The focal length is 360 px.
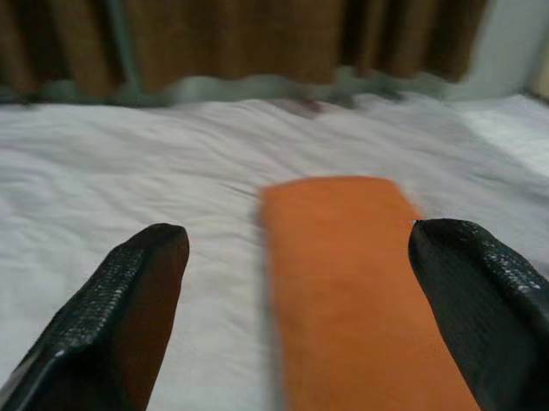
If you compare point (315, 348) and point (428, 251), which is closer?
point (428, 251)

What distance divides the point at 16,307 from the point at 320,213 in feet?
1.25

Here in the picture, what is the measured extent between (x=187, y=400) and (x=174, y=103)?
79.7cm

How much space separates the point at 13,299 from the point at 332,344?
385 millimetres

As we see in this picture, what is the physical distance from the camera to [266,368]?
37.2cm

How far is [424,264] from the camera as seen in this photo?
92 mm

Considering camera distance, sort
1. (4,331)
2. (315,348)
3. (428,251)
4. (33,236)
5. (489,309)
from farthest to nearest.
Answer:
1. (33,236)
2. (4,331)
3. (315,348)
4. (428,251)
5. (489,309)

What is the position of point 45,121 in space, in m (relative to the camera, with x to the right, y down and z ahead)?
(-0.531, -0.194, 0.812)

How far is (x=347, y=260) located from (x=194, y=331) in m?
0.20

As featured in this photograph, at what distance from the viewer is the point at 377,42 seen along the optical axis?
90.1 centimetres

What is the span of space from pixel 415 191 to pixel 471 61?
1.711 feet

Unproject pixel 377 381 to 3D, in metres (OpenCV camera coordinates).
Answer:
(0.076, 0.130, 0.257)

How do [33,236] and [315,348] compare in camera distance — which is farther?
[33,236]

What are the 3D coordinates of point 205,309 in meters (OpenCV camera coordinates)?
(-0.085, 0.128, 0.433)

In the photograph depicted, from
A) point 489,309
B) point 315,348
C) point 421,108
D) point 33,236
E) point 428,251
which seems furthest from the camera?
point 421,108

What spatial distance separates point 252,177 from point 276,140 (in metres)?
0.17

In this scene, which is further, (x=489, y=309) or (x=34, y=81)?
(x=34, y=81)

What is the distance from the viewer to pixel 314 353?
292mm

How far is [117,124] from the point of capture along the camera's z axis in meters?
0.82

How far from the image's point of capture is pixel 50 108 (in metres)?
0.84

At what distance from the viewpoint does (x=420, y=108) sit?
0.99 m

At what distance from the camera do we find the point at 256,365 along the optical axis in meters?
0.38

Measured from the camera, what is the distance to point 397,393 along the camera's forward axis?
0.25 meters
